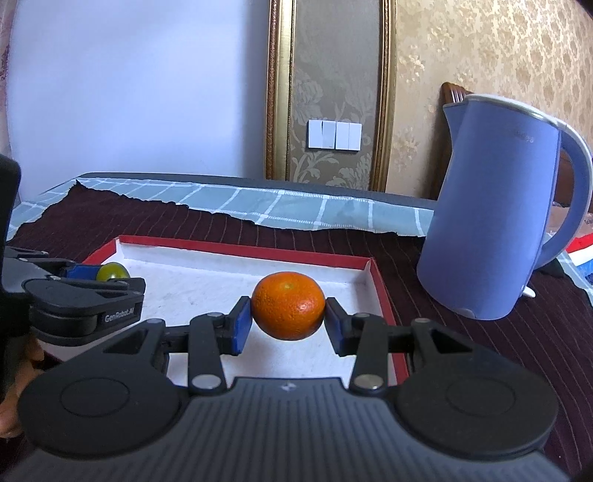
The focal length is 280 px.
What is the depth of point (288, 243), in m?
0.38
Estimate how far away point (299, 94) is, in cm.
77.1
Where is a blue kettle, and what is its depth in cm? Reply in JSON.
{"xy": [482, 250], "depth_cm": 22.7}
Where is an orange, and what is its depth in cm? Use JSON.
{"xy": [287, 300], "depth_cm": 12.8}
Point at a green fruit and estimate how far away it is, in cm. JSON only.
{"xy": [112, 270], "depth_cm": 19.8}
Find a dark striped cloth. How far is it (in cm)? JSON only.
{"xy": [73, 230], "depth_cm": 39.1}
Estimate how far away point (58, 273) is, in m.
0.16
